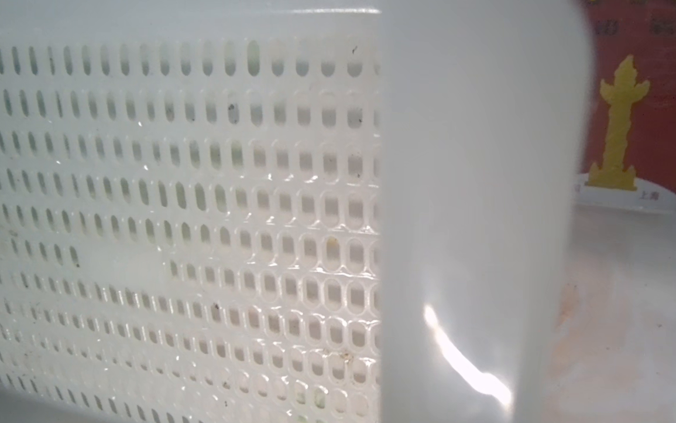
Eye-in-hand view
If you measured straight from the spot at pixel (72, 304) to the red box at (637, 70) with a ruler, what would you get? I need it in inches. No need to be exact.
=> Just about 11 in.
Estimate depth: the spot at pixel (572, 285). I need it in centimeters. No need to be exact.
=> Approximately 14 cm.
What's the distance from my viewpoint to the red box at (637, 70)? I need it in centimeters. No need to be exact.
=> I'd estimate 12 cm.
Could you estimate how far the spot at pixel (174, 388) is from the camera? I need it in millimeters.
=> 217 mm, roughly.
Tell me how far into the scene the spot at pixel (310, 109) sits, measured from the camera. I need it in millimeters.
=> The depth is 159 mm.
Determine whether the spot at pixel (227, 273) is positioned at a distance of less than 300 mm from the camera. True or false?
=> True
